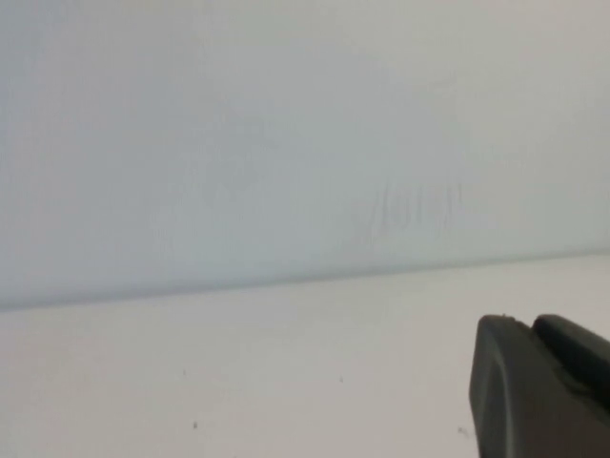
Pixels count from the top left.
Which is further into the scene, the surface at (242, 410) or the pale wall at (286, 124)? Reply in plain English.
When the surface at (242, 410) and the pale wall at (286, 124) are compared by camera distance, the farther is the pale wall at (286, 124).
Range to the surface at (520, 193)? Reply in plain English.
The surface at (520, 193) sits 69.9 cm from the camera.
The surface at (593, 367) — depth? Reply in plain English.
The surface at (593, 367) lies at roughly 8.7 cm from the camera.
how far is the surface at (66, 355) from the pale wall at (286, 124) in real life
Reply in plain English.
Between the pale wall at (286, 124) and the surface at (66, 355), the distance is 32.4 cm.
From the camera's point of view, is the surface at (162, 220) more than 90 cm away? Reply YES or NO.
NO.
